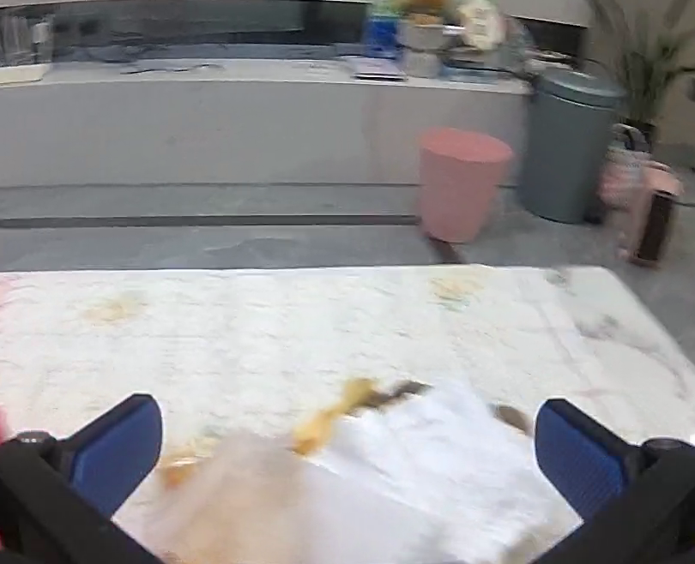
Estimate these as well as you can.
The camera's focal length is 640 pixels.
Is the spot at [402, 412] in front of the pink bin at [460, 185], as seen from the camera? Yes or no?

yes

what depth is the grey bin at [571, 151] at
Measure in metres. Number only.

1.60

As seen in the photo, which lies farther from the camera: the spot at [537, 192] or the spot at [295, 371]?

spot at [537, 192]

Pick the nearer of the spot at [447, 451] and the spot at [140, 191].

spot at [447, 451]

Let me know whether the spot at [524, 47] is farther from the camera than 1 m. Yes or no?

yes

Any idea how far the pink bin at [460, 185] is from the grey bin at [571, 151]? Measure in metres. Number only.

0.38

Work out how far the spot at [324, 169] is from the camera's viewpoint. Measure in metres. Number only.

1.75

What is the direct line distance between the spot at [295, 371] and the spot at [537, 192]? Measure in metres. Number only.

1.36

